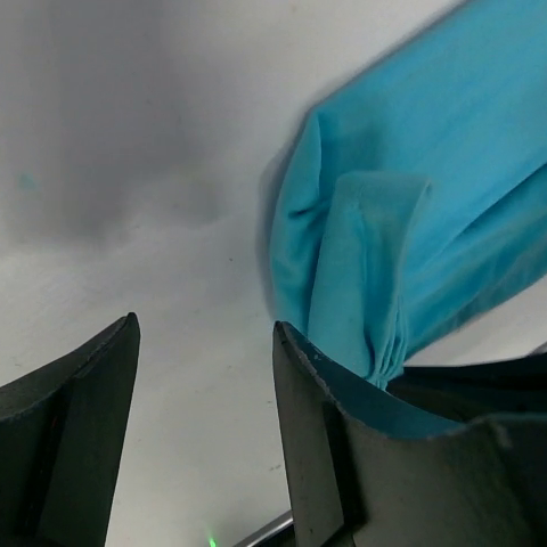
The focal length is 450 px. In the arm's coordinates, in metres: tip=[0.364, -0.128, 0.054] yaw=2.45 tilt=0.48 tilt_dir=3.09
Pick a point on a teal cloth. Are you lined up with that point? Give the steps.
Teal cloth: pixel (398, 199)
Going straight down, the gripper lands at: (167, 262)
Offset right in the picture ≈ 0.095 m
Offset up in the picture ≈ 0.020 m
Picture right, in the arm's axes = (cos(yaw), sin(yaw)) = (cos(2.45), sin(2.45)) = (-0.770, 0.638)
Picture up, in the arm's axes = (-sin(yaw), cos(yaw)) = (-0.638, -0.770)
Move = offset right · picture right + offset up · picture up = 0.095 · (-0.770, 0.638) + 0.020 · (-0.638, -0.770) = (-0.086, 0.045) m
Goal = tip + move = (0.364, -0.128) + (-0.086, 0.045) = (0.278, -0.083) m
Length of the move = √((-0.086)² + 0.045²) = 0.097 m
Lined up (within 0.02 m)? 0.097 ≥ 0.02, so no
